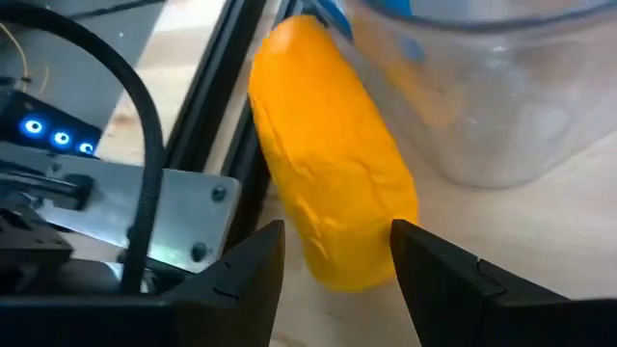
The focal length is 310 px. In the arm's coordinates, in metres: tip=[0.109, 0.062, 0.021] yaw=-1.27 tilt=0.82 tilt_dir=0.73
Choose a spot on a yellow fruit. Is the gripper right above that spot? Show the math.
Yellow fruit: pixel (341, 177)
Spot straight below the gripper: (344, 233)
Error right in the picture ≈ 0.002 m
Error up in the picture ≈ 0.019 m
Picture right, in the arm's axes = (cos(yaw), sin(yaw)) = (cos(-1.27), sin(-1.27)) = (0.296, -0.955)
Picture up, in the arm's axes = (-sin(yaw), cos(yaw)) = (0.955, 0.296)
Move = error right × picture right + error up × picture up = 0.002 × (0.296, -0.955) + 0.019 × (0.955, 0.296) = (0.019, 0.004) m
Target = tip + move = (0.109, 0.062) + (0.019, 0.004) = (0.128, 0.066) m
Distance to move = √(0.019² + 0.004²) = 0.019 m
Lined up (within 0.02 m)? 0.019 < 0.02, so yes
